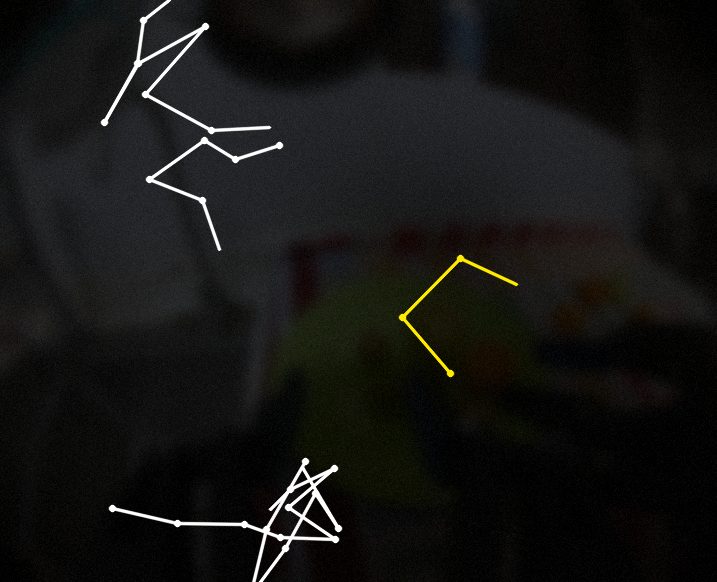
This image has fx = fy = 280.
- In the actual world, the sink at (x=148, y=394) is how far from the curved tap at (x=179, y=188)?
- 214 millimetres
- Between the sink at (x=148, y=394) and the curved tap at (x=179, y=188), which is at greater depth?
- The sink
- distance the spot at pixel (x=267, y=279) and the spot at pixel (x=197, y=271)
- 104 millimetres
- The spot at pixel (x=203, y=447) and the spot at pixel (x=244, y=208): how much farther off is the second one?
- 241 millimetres
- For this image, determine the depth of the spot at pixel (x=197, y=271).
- 332 millimetres
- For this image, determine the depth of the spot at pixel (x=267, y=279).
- 344 millimetres
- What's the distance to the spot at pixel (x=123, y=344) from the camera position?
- 279 millimetres
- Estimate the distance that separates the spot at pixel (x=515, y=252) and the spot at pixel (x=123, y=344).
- 591 millimetres
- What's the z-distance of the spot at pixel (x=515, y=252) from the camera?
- 368 millimetres
